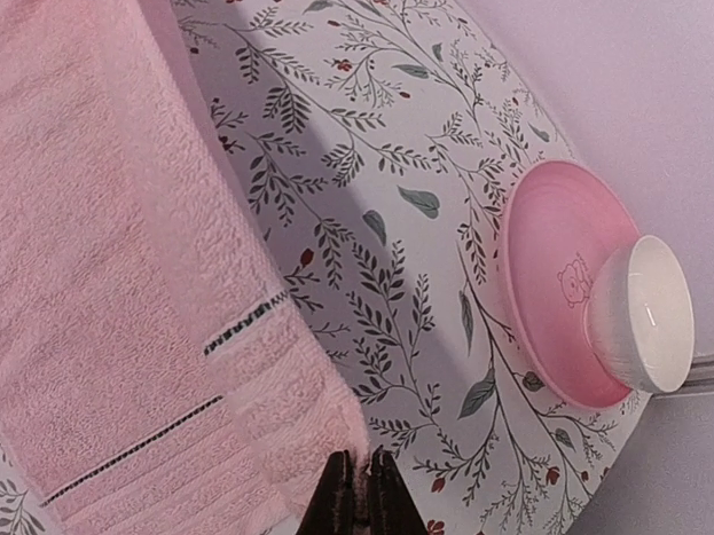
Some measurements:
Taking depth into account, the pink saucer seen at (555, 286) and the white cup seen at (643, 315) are 3.0 inches apart.
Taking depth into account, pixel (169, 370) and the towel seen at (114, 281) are 1.9 inches apart.
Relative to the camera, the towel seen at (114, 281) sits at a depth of 6.0 inches.
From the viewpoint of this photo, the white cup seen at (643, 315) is 9.4 inches away.
